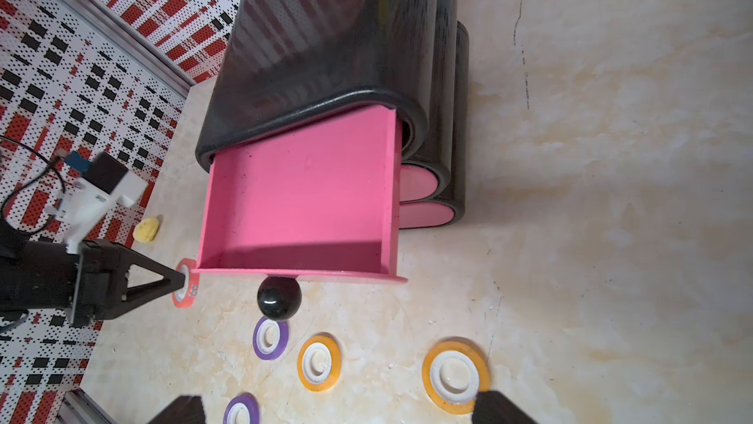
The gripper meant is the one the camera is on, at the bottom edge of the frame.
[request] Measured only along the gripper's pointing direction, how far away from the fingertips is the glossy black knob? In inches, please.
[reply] Something like 4.0 inches.
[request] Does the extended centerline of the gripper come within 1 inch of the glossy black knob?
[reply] No
